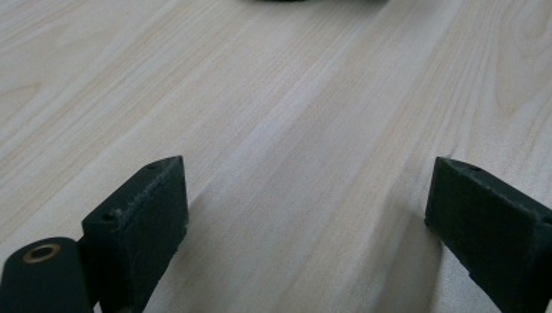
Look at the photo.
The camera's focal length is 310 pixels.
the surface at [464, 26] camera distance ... 14.7 cm
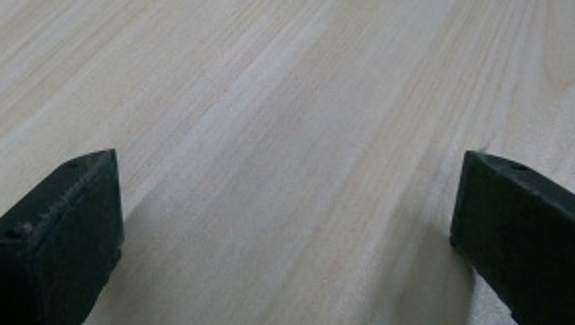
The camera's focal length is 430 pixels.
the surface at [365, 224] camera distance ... 10.9 cm
